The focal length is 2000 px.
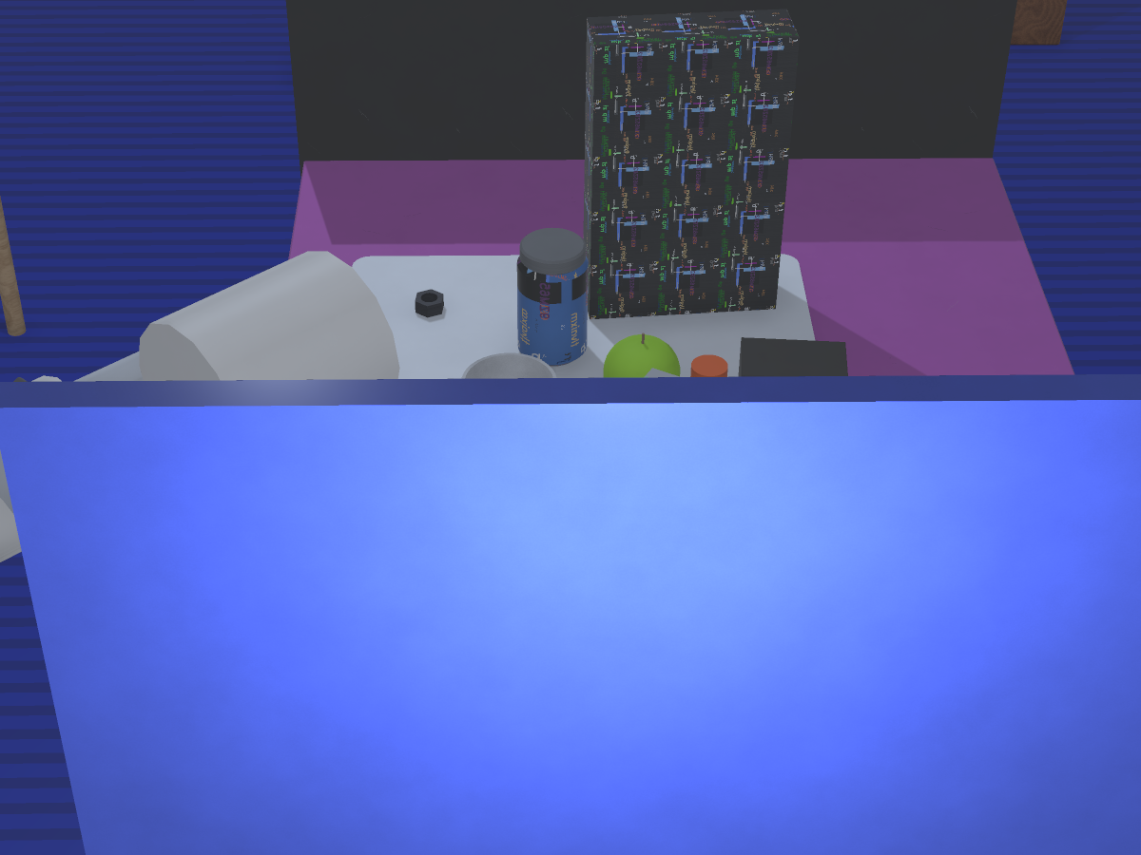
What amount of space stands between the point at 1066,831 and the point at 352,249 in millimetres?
1108

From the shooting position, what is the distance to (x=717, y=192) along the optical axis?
184.4cm

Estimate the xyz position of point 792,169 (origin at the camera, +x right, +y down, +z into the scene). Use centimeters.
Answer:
(23.9, -27.7, 214.8)

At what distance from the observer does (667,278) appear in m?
1.896

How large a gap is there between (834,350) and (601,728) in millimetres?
755

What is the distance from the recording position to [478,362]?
68.16 inches

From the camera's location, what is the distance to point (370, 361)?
3.719 feet

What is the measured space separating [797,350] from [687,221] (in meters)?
0.195

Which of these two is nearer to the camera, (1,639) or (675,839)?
(675,839)

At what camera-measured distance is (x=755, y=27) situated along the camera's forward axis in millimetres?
1770

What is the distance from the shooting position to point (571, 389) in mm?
927

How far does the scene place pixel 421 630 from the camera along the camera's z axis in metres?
1.004

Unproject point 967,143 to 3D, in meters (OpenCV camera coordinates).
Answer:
(0.439, -0.314, 2.209)

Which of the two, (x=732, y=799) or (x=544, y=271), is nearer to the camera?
(x=732, y=799)

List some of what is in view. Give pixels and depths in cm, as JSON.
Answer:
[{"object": "box", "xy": [686, 161], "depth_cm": 182.0}]

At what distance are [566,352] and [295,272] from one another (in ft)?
2.366

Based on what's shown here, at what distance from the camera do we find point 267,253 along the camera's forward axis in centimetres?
333.6

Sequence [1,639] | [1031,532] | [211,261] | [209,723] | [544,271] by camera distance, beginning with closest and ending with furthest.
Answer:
[1031,532] < [209,723] < [544,271] < [1,639] < [211,261]
